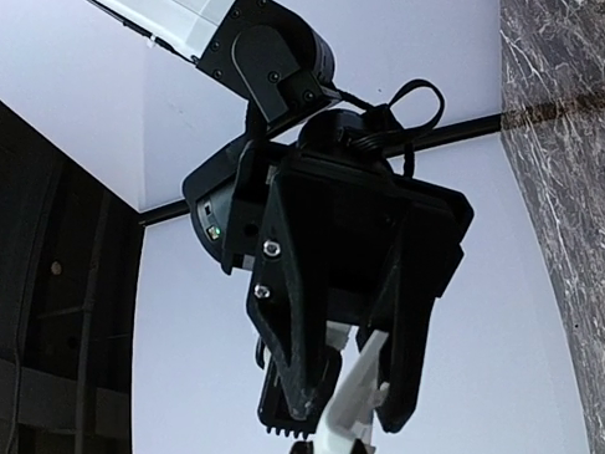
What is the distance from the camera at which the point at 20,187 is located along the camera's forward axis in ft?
7.204

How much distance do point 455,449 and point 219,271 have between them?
2.092 ft

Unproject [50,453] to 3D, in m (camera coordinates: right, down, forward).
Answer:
(-1.425, 1.253, 1.869)

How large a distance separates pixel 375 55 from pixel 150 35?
0.585m

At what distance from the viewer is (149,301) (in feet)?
3.375

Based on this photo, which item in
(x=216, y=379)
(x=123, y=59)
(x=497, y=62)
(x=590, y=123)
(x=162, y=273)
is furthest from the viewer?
(x=162, y=273)

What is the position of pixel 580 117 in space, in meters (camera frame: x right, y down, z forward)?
(0.308, -0.123, 0.393)

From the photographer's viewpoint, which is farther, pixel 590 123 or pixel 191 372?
pixel 191 372

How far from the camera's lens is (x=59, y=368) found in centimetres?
214.5

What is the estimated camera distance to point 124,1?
0.237 meters

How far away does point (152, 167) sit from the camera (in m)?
0.978

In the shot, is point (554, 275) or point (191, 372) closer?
point (554, 275)

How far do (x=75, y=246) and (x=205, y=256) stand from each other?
1875mm

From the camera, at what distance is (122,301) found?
2.647m

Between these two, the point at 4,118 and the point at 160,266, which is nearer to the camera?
the point at 160,266

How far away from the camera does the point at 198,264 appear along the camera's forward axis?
3.338 feet

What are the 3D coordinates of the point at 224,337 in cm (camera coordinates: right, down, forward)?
(-17.2, 24.0, 89.9)

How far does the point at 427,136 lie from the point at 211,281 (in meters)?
0.601

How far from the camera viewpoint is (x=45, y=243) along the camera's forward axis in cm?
227.6

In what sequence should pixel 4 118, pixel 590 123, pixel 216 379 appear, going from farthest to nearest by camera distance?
pixel 4 118, pixel 216 379, pixel 590 123

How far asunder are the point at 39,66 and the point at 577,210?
0.932 m

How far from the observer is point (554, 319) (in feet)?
2.189

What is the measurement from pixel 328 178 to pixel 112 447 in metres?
2.730
